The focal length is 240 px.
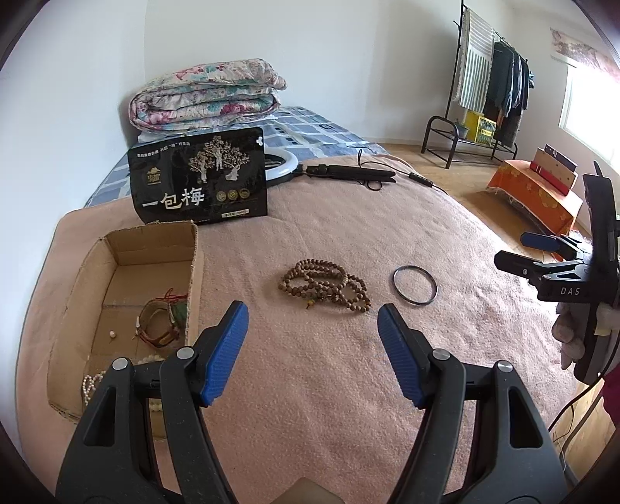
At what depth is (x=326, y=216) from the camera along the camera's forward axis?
16.47 inches

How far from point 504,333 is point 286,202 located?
0.434 meters

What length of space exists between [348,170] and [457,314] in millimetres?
385

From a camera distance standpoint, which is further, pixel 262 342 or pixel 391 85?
pixel 391 85

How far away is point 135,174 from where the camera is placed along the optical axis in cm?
30.2

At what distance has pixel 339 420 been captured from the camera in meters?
0.177

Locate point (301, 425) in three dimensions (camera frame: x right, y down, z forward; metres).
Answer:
(-0.009, 0.164, 0.171)

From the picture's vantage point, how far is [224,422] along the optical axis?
0.540 feet

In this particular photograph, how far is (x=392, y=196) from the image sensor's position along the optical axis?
0.496 meters

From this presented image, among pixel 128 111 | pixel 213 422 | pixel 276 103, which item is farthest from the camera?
pixel 276 103

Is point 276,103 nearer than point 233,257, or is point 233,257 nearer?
point 233,257

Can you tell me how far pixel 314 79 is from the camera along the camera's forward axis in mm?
1377

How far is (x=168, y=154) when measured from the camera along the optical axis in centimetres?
31.1

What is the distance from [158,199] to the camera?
0.327m

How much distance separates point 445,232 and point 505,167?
4.707ft

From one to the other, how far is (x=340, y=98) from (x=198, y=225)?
5.310 ft

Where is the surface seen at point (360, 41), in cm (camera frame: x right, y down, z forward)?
(36.3, -148.3, 124.7)
